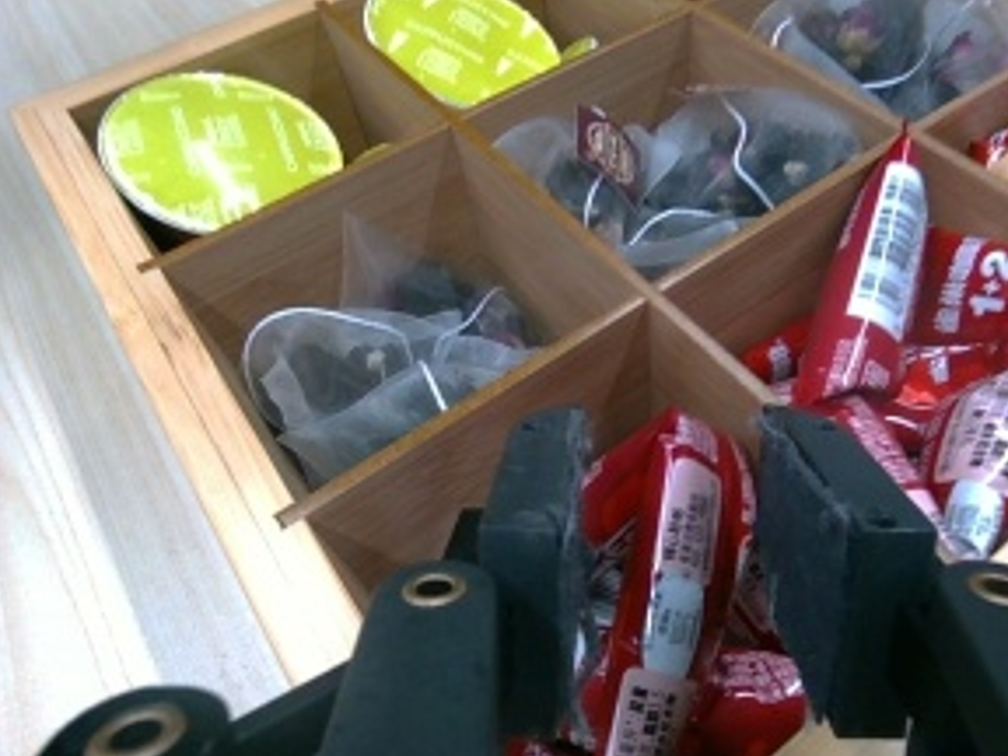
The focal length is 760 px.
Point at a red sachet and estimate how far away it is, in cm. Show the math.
Location: (859, 320)
Opposite edges: (829, 262), (913, 287)
Size in pixels = sqrt((913 - 829)^2 + (287 - 262)^2) = 88 px
Real size: about 1.6 cm
Distance = focal length * real size / size in pixels = 760 * 1.6 / 88 = 13.8 cm
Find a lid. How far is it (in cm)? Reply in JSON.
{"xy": [211, 145], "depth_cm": 18.1}
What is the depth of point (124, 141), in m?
0.17
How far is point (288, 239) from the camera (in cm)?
16.0
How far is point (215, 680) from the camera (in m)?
0.18
